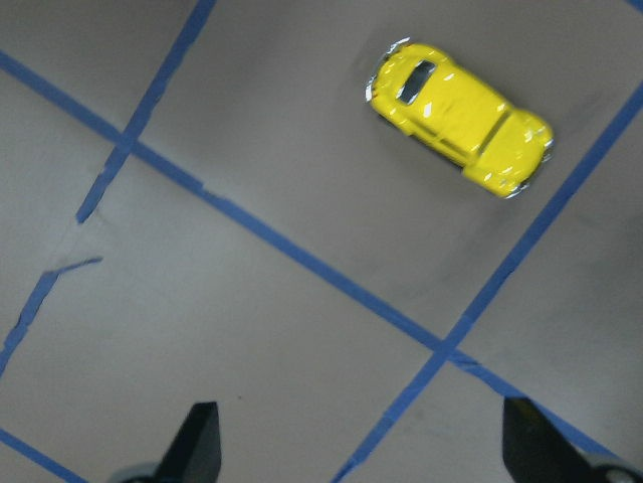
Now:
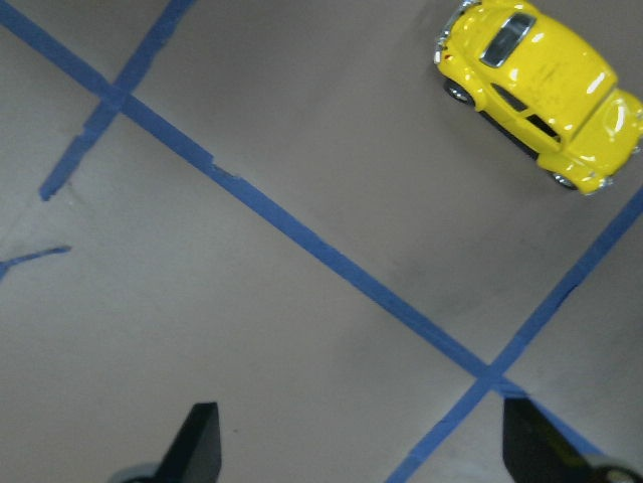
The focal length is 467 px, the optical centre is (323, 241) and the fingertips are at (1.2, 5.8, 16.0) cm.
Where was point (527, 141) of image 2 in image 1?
[451, 158]
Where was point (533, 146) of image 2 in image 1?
[456, 161]
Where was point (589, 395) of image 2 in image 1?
[534, 364]
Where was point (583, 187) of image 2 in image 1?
[500, 193]
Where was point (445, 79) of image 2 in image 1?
[377, 113]
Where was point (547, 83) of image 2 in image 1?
[447, 115]
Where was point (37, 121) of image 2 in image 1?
[70, 164]
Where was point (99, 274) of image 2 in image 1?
[125, 277]
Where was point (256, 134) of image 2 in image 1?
[235, 163]
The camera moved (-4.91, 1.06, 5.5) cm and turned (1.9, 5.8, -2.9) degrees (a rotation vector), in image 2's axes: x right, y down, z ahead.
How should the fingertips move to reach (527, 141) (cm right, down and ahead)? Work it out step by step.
In image 1: (451, 158)
Lens distortion: small
With the camera's turn undone = (451, 158) rotated by (-1.9, -5.8, 2.9) degrees = (404, 181)
Shift in x = 404 − 527 = -123 px
Pixels from centre = 404 − 323 = 81 px
Depth = (focal length × move right − pixels from centre × move ahead) ÷ shift = (467 × (-4.91) − 81 × 5.5) ÷ (-123) = (-2292.97 − 445.5) ÷ (-123) = -2738.47 ÷ (-123) = 22.3 cm
Right of the camera = (x − centre x) × depth ÷ focal length = (527 − 323) × 22.3 ÷ 467 = 9.7 cm
Down from the camera = (y − centre y) × depth ÷ focal length = (141 − 241) × 22.3 ÷ 467 = -4.8 cm
Offset = (right, down, depth) − fingertips = (9.7, -4.8, 22.3) − (1.2, 5.8, 16.0) = (8.5, -10.6, 6.3) cm
If I closed now, would that point be between the fingertips? no
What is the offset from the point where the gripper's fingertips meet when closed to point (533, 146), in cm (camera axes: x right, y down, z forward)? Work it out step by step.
In image 1: (456, 161)
Lens distortion: small
With the camera's turn undone = (456, 161) rotated by (-1.9, -5.8, 2.9) degrees = (409, 184)
Shift in x = 409 − 533 = -124 px
Pixels from centre = 409 − 323 = 86 px
Depth = (focal length × move right − pixels from centre × move ahead) ÷ shift = (467 × (-4.91) − 86 × 5.5) ÷ (-124) = (-2292.97 − 473) ÷ (-124) = -2765.97 ÷ (-124) = 22.3 cm
Right of the camera = (x − centre x) × depth ÷ focal length = (533 − 323) × 22.3 ÷ 467 = 10.0 cm
Down from the camera = (y − centre y) × depth ÷ focal length = (146 − 241) × 22.3 ÷ 467 = -4.5 cm
Offset = (right, down, depth) − fingertips = (10.0, -4.5, 22.3) − (1.2, 5.8, 16.0) = (8.8, -10.3, 6.3) cm
If I closed now, would that point be between the fingertips? no
